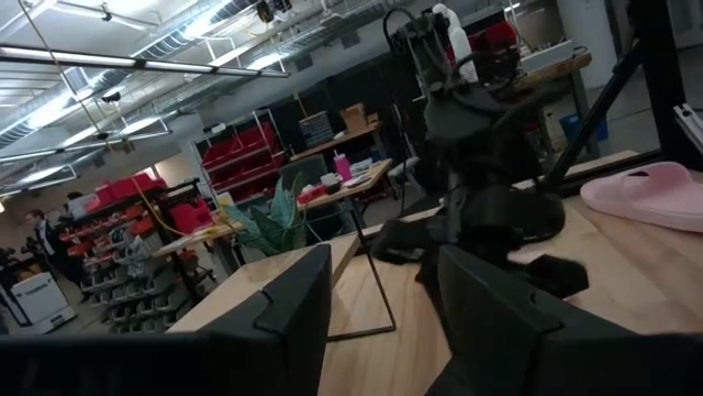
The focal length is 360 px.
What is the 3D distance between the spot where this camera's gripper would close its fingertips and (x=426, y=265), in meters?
0.223

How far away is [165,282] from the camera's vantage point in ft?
9.262

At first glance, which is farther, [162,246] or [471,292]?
[162,246]

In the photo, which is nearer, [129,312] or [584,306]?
[584,306]

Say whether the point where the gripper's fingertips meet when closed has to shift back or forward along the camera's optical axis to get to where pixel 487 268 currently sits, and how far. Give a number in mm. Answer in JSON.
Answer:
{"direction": "back", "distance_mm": 23}

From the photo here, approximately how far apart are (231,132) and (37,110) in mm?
2054

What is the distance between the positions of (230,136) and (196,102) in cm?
85.3

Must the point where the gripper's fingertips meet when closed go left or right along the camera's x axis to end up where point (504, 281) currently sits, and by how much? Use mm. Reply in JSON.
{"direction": "right", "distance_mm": 23}

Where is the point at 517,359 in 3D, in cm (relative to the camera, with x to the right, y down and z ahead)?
(3.0, 2.9, 6.5)

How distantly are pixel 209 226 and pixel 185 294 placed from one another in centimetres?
67.4

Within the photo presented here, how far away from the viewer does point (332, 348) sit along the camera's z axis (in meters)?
0.512

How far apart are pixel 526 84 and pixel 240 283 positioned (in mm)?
2451

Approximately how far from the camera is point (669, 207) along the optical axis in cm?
46.9

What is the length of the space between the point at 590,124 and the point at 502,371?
72.3cm

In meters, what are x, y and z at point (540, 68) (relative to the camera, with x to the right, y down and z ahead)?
(1.239, -0.879, 2.335)

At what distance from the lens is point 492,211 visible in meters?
0.277

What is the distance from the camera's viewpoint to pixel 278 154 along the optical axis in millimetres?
4723

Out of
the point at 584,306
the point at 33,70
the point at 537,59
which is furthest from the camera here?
the point at 33,70

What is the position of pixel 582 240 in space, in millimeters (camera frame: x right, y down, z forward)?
(340, 57, 523)

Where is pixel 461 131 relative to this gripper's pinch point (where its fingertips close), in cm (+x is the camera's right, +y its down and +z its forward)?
(8.1, -7.9, 19.1)

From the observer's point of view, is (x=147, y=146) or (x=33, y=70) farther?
(x=147, y=146)

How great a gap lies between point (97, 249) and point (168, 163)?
241.5cm

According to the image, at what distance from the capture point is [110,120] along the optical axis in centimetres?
474.8

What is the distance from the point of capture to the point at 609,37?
13.074 ft

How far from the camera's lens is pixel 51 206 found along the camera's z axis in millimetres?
4651

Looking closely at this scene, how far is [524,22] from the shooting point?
14.156 feet

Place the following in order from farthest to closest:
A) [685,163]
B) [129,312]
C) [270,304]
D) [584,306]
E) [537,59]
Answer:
[129,312] → [537,59] → [685,163] → [584,306] → [270,304]
